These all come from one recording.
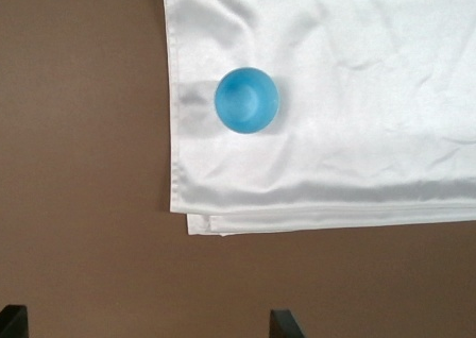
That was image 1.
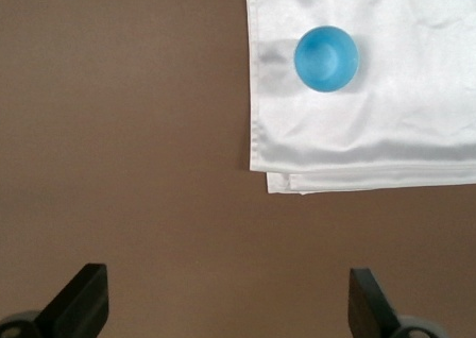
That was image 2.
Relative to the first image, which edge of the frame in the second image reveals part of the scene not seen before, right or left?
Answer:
left
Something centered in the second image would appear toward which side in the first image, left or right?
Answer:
left
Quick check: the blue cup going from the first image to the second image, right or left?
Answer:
right
